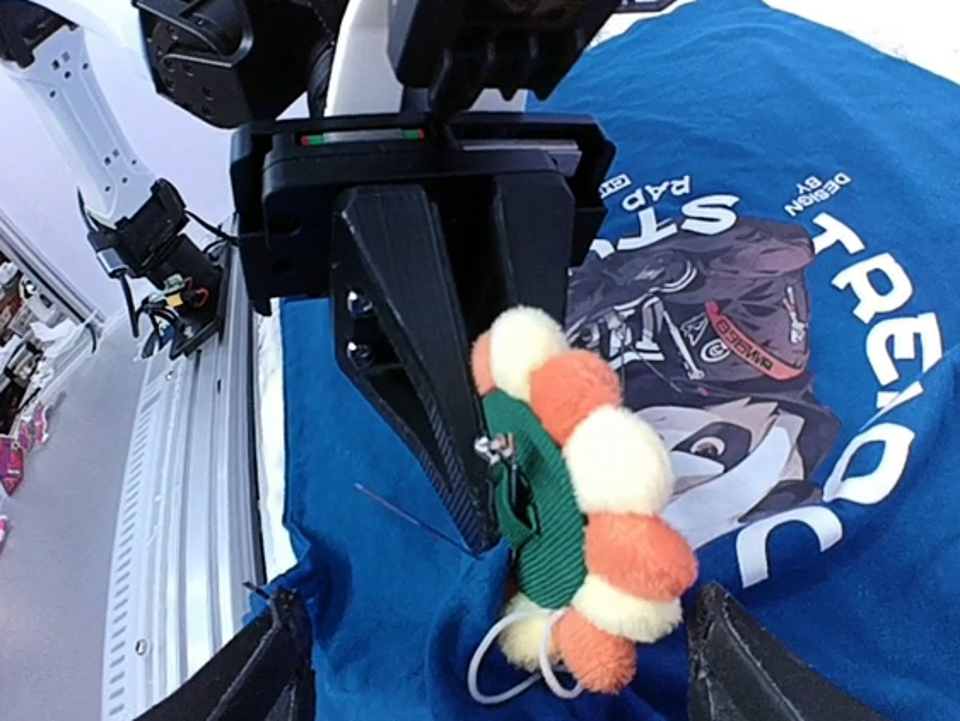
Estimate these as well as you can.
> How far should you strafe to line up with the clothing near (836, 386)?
right 11 centimetres
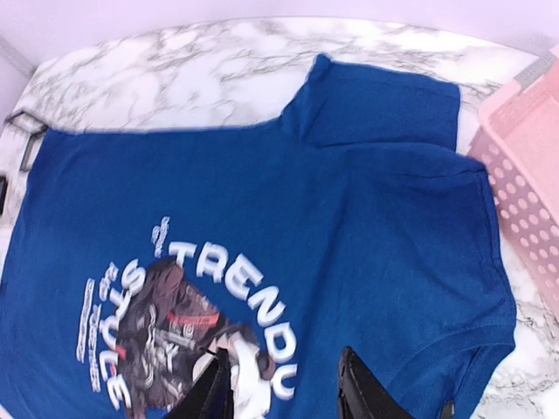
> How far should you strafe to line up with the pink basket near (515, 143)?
right 25 centimetres
